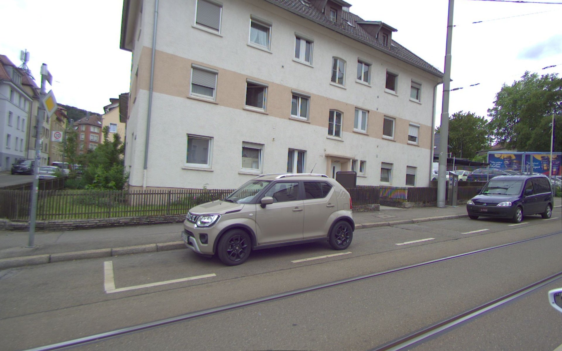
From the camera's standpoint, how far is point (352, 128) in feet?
56.1

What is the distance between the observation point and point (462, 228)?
867 centimetres

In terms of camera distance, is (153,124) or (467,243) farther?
(153,124)

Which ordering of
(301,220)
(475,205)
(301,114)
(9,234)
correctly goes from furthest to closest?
(301,114) > (475,205) > (9,234) > (301,220)

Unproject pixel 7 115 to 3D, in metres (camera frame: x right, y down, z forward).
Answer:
(-38.14, -8.21, 39.91)

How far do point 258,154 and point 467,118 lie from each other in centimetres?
6628

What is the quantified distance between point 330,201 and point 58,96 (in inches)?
230

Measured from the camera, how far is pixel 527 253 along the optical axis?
5858 millimetres

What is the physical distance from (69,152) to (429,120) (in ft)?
78.1

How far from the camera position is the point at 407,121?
19.8 meters

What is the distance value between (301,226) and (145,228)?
4.04 metres

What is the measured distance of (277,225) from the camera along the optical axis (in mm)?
5398

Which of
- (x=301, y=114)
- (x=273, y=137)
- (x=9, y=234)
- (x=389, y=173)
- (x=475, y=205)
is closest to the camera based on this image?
(x=9, y=234)

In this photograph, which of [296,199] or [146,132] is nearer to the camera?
[296,199]

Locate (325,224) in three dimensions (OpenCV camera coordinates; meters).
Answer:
(0.88, 0.94, 6.00)

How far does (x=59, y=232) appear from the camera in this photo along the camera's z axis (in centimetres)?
654

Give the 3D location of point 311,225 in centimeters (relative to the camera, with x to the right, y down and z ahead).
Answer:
(57, 95, 586)

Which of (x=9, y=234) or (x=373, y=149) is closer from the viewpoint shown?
(x=9, y=234)

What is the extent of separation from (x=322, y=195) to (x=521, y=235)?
591 centimetres

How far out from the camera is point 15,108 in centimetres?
4139

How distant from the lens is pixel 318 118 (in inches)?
621

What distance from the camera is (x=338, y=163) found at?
1696 cm

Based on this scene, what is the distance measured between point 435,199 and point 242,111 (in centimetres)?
1039
